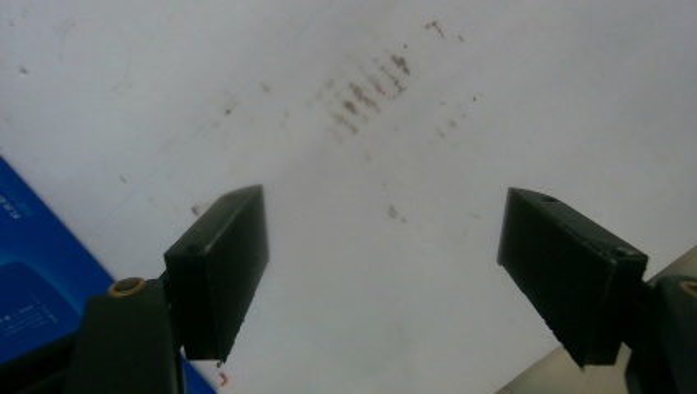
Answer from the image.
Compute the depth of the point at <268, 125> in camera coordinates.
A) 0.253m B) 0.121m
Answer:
A)
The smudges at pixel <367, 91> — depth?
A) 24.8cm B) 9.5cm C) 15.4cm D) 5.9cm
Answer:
A)
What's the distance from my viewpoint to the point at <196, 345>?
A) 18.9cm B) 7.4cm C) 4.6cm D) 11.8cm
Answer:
B)
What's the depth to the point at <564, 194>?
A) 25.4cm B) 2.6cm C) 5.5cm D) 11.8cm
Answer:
A)
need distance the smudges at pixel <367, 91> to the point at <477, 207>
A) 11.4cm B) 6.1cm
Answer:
A)
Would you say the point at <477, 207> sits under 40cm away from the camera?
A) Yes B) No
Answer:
A)
